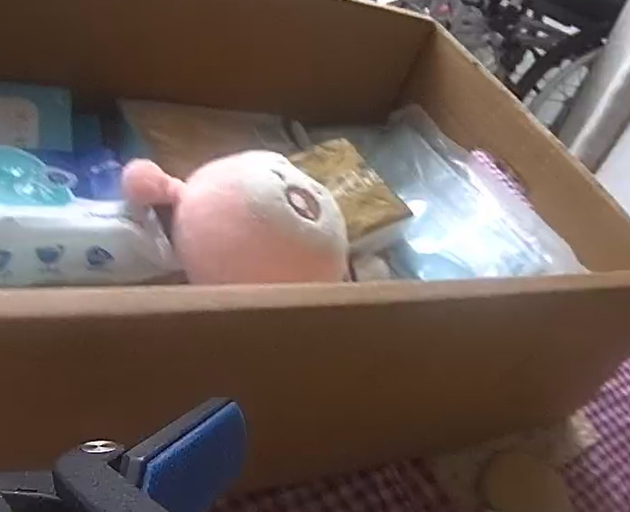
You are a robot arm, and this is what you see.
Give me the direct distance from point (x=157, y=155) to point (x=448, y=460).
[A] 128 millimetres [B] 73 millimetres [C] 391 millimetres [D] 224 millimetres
D
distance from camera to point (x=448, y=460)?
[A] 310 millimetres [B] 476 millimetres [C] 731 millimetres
A
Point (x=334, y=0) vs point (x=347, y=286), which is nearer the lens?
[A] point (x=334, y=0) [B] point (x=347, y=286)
B
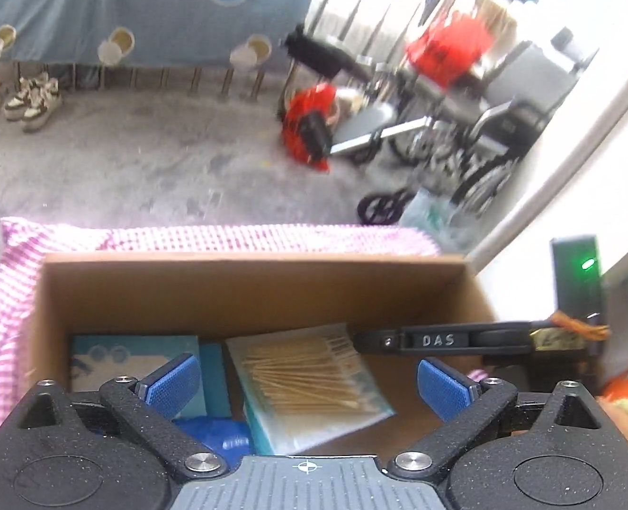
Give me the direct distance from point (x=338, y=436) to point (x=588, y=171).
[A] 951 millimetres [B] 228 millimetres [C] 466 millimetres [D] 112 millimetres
A
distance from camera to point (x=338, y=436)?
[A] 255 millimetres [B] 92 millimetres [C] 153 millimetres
A
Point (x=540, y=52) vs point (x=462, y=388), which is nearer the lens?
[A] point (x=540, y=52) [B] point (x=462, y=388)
B
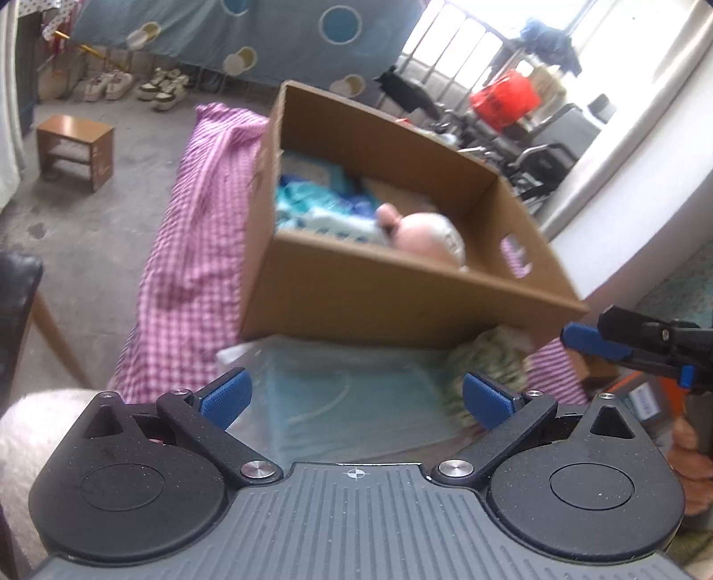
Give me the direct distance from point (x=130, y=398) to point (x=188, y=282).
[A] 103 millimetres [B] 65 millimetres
A
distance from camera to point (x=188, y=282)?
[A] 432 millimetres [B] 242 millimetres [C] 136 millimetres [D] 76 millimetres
B
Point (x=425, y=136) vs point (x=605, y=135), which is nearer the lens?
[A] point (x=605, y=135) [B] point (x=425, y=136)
B
